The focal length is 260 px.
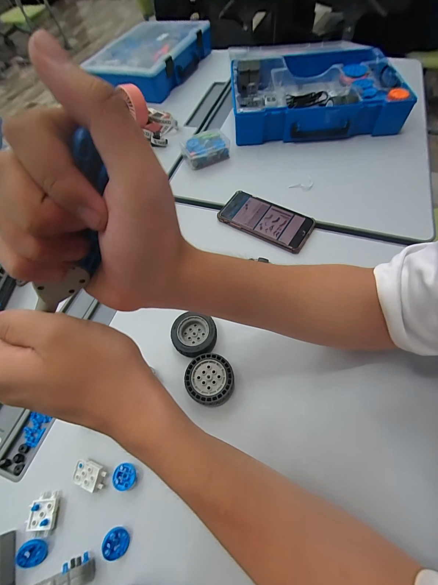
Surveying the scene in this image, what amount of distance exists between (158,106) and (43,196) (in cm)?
76.6

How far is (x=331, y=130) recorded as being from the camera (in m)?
0.544

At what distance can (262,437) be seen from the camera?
1.013 feet

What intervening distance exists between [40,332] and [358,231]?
1.504 feet

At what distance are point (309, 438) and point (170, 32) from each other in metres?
1.091

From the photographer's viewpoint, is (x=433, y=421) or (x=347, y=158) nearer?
(x=433, y=421)

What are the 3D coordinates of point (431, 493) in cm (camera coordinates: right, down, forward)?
(22.1, 21.0, 27.0)

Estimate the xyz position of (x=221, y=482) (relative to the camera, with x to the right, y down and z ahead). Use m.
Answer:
(0.001, 0.124, 0.169)

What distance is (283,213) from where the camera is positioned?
457 mm

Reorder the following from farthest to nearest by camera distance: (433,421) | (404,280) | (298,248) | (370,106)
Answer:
1. (370,106)
2. (298,248)
3. (433,421)
4. (404,280)

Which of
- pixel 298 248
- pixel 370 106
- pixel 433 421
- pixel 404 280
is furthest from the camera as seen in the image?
pixel 370 106

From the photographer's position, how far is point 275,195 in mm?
561

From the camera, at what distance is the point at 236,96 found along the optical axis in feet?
1.836

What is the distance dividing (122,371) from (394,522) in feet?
1.013

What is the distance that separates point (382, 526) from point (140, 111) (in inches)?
31.23

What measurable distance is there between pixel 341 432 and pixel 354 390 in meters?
0.053

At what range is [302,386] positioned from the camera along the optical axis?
0.334 metres

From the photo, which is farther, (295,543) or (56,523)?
(56,523)

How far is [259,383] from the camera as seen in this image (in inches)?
13.22

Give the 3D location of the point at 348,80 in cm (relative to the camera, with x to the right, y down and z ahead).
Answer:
(28.8, -47.0, 57.4)

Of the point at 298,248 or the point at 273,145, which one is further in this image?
the point at 273,145

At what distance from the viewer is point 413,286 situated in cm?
24.2

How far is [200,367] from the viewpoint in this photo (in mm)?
329
